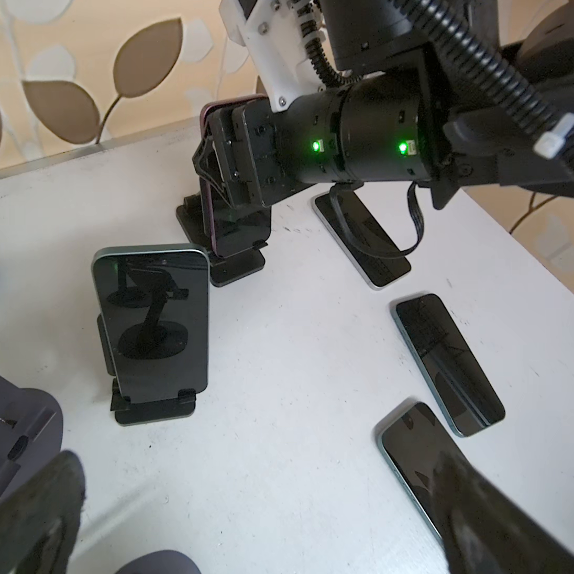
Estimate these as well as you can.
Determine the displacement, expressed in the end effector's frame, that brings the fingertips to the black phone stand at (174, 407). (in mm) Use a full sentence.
Using the gripper's own axes, the move from the fingertips to the black phone stand at (174, 407) is 74 millimetres left, 158 millimetres down and 170 millimetres forward.
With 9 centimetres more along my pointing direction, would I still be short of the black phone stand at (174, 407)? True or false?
True.
